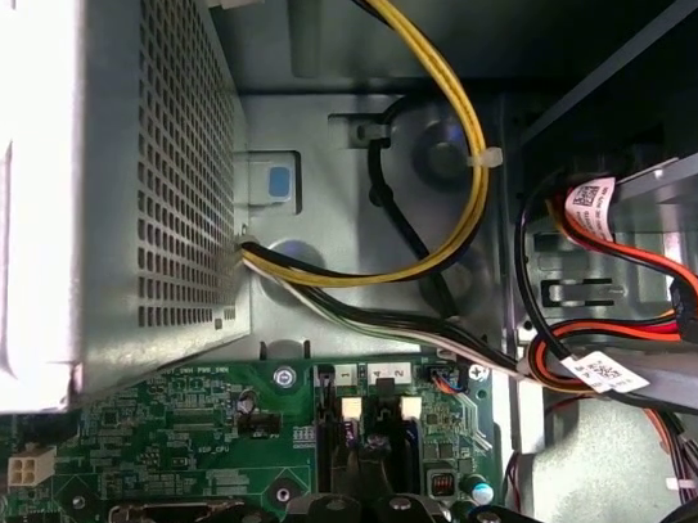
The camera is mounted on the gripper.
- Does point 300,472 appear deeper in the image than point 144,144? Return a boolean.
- True
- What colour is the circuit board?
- Green
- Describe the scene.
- The photo looks into an open metal computer case. A perforated metal box sits at the left, with bundles of cables running from it across the case. A circuit board lies along the bottom, with dark gripper parts visible at the lower edge, and more cables are bunched at the right.
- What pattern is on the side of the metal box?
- It has a grid of small square holes.
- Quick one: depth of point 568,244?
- 0.209m
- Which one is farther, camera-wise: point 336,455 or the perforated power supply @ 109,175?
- Point 336,455
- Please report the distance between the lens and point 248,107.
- 0.212m
